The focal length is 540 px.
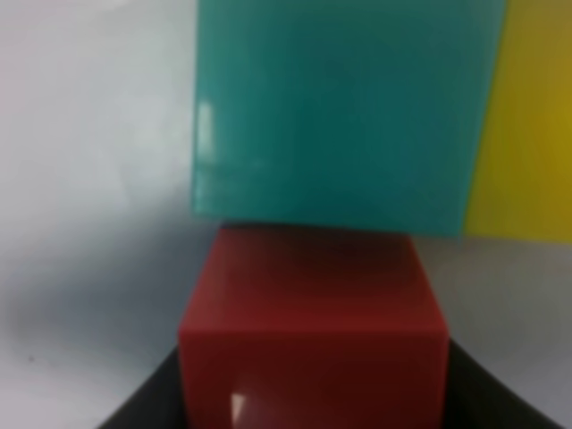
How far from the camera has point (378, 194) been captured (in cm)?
9.3

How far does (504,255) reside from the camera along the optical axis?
0.448 ft

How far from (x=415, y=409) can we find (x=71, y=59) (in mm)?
102

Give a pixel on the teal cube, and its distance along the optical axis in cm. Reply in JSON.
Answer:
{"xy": [344, 117], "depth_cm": 9.0}

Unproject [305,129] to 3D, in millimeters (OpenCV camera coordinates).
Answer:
(3, -14, 90)

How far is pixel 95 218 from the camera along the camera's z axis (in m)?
0.132

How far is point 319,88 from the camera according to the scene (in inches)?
3.49

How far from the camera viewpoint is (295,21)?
0.086 m

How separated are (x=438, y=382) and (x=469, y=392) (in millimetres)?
12

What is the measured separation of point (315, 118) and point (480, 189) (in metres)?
0.033

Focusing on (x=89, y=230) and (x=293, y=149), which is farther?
(x=89, y=230)

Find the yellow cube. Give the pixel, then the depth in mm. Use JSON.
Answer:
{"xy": [527, 117], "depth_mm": 94}

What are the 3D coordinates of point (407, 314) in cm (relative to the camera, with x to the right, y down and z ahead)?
(2.1, 1.7, 9.6)

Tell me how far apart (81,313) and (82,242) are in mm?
19

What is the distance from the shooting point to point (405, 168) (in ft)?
0.303

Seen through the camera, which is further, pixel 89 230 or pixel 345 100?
pixel 89 230

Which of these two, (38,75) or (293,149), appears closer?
(293,149)

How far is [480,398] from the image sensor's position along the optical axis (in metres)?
0.105

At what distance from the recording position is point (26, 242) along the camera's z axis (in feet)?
0.438

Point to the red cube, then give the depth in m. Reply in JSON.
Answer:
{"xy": [313, 332], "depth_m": 0.093}
